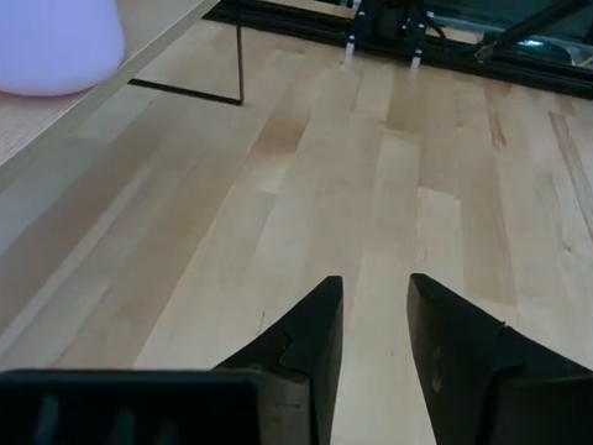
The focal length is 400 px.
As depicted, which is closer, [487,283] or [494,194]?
[487,283]

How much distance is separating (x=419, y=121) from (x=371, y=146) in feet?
0.315

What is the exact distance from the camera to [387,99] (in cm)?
55.1

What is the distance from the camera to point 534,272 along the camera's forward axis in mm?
359

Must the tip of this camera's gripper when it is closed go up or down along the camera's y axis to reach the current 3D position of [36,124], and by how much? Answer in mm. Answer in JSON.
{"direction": "up", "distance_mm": 71}

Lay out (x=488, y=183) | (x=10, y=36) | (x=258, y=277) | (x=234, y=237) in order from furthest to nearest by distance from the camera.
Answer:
1. (x=488, y=183)
2. (x=234, y=237)
3. (x=258, y=277)
4. (x=10, y=36)

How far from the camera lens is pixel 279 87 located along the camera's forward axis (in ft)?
1.810

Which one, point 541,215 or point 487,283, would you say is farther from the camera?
point 541,215

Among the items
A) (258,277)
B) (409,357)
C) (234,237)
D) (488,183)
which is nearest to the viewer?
(409,357)

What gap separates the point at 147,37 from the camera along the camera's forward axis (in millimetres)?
292

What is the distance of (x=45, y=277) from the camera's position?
0.331 meters

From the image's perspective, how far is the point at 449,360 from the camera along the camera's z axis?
0.236 feet

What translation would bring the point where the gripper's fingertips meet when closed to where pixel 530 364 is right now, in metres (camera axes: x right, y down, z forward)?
(0.013, 0.001, -0.052)

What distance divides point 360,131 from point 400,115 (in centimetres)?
7.4

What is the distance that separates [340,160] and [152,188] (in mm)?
199

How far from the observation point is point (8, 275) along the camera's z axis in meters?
0.331

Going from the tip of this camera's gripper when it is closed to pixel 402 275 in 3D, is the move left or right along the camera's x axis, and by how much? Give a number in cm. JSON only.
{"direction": "right", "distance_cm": 7.3}

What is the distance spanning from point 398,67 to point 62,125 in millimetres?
525

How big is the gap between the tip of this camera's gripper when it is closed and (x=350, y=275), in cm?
24.2

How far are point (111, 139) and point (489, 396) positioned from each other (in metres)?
0.470

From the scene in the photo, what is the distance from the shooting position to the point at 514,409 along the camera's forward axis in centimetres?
5.0

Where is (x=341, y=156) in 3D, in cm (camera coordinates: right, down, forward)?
(5.3, -7.6, 45.9)

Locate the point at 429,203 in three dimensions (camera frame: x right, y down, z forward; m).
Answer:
(0.142, -0.020, 0.414)

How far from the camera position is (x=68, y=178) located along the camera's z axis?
408 millimetres

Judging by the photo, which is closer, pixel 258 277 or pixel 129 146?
pixel 258 277

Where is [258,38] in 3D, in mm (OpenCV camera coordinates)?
(-58, -293, 650)

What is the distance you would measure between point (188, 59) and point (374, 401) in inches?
20.23
